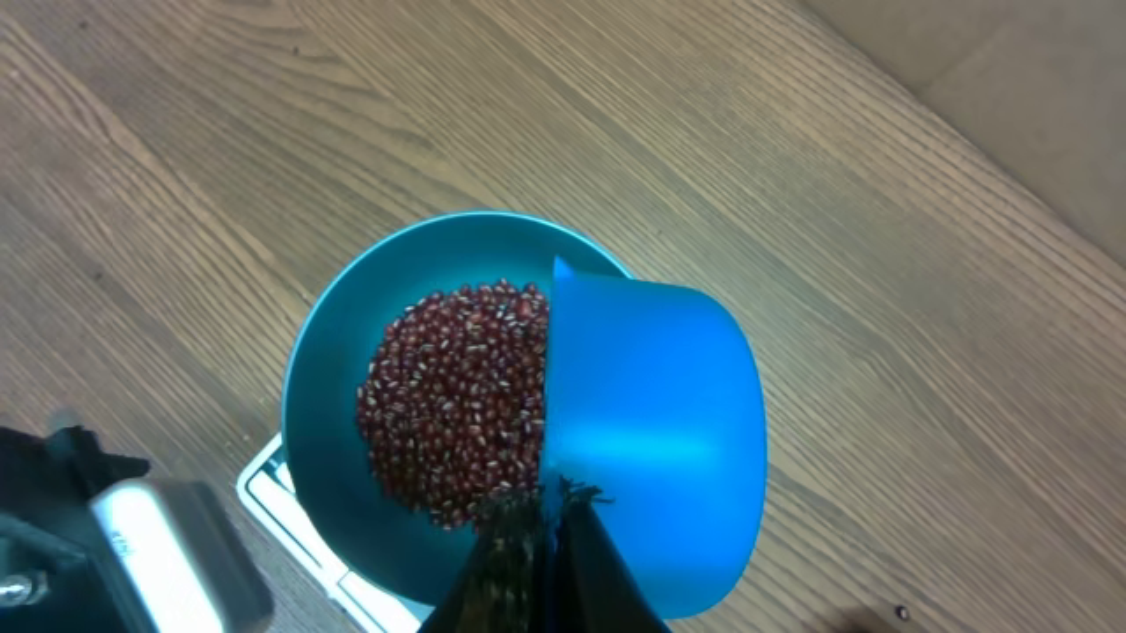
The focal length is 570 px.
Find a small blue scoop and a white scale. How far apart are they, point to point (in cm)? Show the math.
Small blue scoop: pixel (655, 389), depth ≈ 10.3 cm
White scale: pixel (365, 605), depth ≈ 30.4 cm
Gap in the image plane ≈ 18.7 cm
Depth gap = 30.4 − 10.3 = 20.1 cm
Distance = √(gap in the image plane² + depth gap²) = √(18.7² + 20.1²) = 27.5 cm
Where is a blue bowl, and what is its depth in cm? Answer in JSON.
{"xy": [475, 247], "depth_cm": 27.5}
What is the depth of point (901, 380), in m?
0.356
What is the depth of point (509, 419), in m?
0.283
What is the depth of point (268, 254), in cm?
34.6
